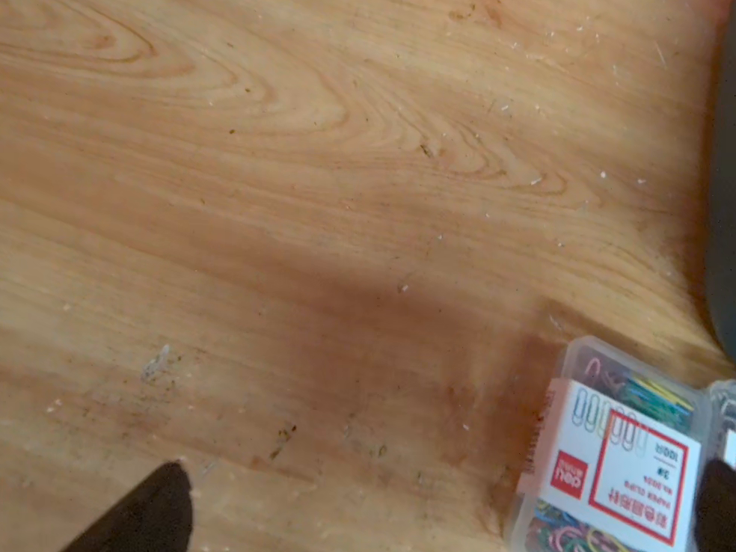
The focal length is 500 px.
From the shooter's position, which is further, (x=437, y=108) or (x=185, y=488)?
(x=437, y=108)

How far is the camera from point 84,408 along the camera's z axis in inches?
7.14

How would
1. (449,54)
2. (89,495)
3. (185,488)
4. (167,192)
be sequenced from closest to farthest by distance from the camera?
(185,488), (89,495), (167,192), (449,54)

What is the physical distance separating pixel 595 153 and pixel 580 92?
0.03 meters

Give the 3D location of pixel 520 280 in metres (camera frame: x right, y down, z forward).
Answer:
(0.062, 0.001, 0.197)

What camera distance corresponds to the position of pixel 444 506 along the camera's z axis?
17.6cm

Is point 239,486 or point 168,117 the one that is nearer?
point 239,486

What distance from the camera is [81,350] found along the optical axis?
18.6 cm

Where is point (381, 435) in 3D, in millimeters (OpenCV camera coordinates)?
(6, 50, 181)

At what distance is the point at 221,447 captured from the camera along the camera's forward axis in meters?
0.18

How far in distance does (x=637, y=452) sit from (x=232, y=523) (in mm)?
128

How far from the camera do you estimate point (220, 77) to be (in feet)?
0.71

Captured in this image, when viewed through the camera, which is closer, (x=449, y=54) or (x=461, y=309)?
(x=461, y=309)

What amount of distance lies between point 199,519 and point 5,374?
7.6cm

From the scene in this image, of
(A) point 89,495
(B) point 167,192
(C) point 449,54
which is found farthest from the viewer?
(C) point 449,54

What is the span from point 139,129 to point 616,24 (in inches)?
9.11

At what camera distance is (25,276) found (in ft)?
0.63

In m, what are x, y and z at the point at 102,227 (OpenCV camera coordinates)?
(-0.094, -0.018, 0.197)

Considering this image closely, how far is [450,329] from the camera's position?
0.628 ft

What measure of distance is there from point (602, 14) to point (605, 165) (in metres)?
0.09

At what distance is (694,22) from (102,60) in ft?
0.95

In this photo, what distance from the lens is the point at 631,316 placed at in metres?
0.20

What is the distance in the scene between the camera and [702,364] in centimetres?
19.0
